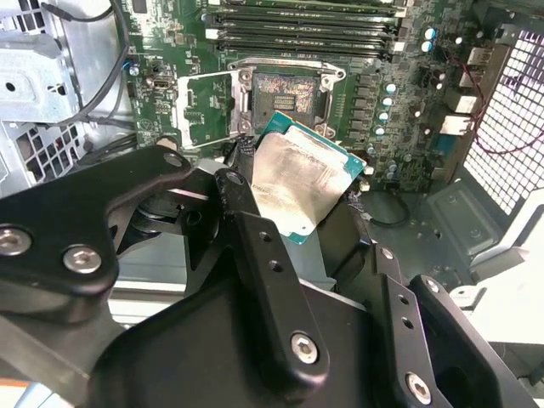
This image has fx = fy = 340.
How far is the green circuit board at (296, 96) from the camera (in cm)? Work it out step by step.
Actual size: about 28.3 cm
Endpoints: (129, 96), (443, 96)
Size in pixels = 443 - 129 = 314 px
Distance from the camera = focal length * actual size / size in pixels = 340 * 28.3 / 314 = 30.6 cm
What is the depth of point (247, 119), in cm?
31.5
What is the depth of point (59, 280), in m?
0.06
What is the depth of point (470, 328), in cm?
9.5
